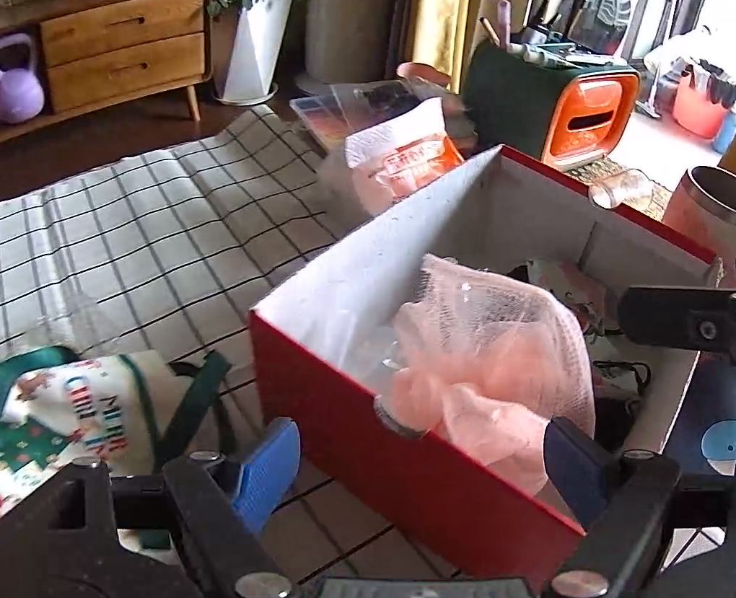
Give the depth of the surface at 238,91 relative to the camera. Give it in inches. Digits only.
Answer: 67.5
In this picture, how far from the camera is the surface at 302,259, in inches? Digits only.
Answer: 18.4
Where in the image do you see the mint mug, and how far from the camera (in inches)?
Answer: No mint mug visible.
